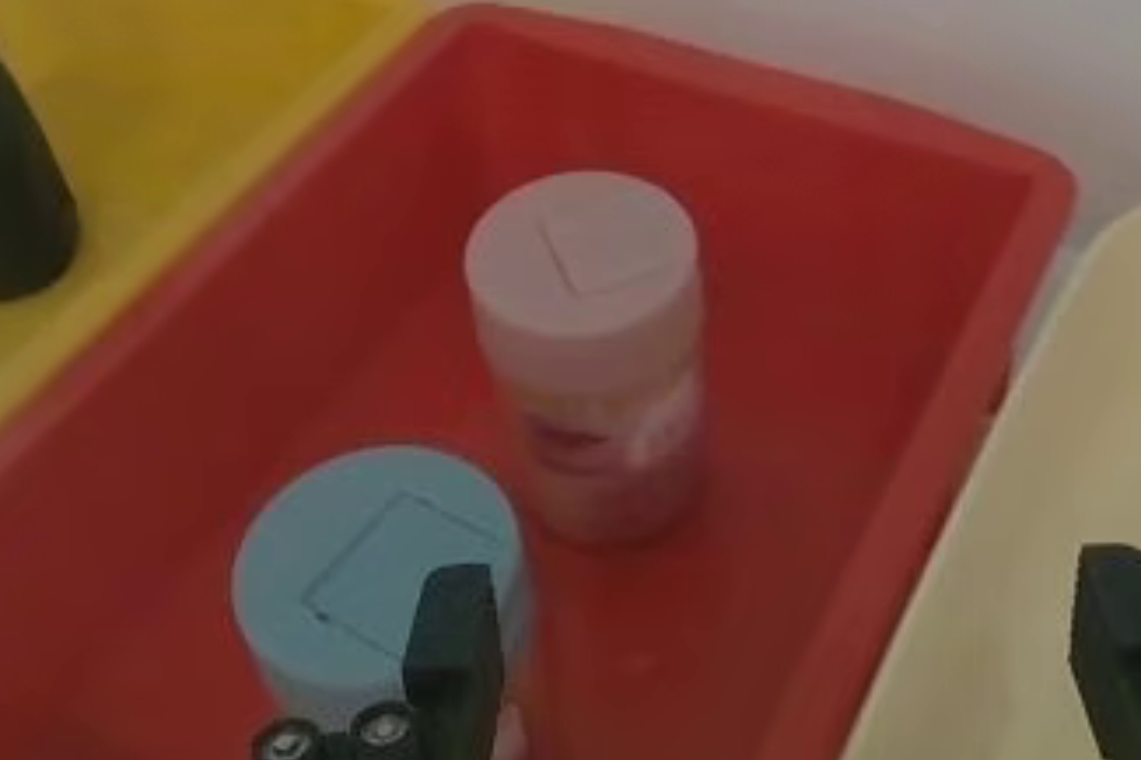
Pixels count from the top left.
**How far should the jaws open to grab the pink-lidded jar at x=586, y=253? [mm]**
47 mm

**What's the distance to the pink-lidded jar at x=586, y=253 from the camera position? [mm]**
305 mm

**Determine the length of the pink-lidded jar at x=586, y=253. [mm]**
92 mm

